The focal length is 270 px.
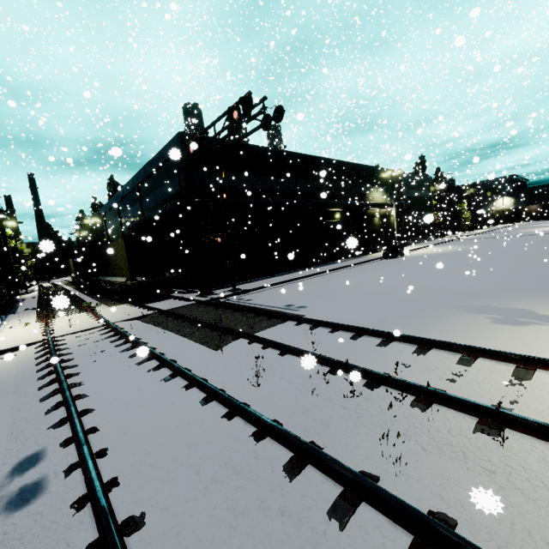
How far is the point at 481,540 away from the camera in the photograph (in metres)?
2.39

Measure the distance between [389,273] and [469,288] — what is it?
23.3 feet

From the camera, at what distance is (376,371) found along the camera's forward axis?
5.14m

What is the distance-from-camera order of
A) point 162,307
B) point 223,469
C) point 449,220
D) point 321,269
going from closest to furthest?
point 223,469 < point 162,307 < point 321,269 < point 449,220

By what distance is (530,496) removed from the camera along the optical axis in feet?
9.14

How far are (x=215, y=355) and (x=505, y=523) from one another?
6.43m

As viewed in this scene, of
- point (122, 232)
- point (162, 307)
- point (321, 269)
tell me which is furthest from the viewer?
point (122, 232)

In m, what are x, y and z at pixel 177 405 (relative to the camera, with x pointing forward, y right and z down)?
(5.24, -1.84, 2.50)

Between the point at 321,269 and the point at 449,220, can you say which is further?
the point at 449,220

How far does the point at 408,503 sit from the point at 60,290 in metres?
43.2

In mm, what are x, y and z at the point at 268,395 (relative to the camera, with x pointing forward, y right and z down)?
(5180, -105, 2274)

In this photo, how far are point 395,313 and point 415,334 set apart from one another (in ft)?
7.69

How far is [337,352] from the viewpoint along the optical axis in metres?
6.79

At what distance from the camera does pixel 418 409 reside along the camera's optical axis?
4.23 m

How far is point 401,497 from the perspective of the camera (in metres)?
2.86

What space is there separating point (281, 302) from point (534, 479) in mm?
11310

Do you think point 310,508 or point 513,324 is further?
point 513,324

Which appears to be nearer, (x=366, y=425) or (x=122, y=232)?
(x=366, y=425)

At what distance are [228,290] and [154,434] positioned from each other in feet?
44.2

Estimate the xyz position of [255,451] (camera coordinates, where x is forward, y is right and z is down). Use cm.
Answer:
(376, -26, 243)

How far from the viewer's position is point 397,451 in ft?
11.5

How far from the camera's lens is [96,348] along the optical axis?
934 centimetres

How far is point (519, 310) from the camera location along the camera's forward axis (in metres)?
8.68
